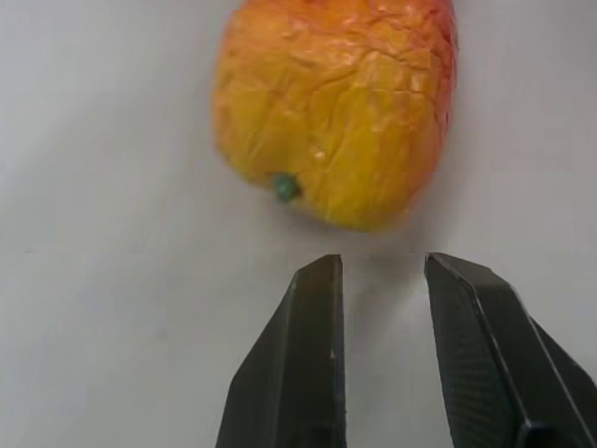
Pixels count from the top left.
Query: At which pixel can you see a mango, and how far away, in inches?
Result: (x=334, y=94), 3.7in
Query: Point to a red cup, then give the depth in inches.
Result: I don't see a red cup.
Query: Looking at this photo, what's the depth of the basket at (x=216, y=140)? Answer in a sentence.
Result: I can't tell, because I don't see any basket.
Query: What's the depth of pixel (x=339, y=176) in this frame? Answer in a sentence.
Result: Measured from the camera, pixel (x=339, y=176) is 3.7in away.
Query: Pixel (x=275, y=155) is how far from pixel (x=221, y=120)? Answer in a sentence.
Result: The real-world distance between pixel (x=221, y=120) and pixel (x=275, y=155) is approximately 0.6in.
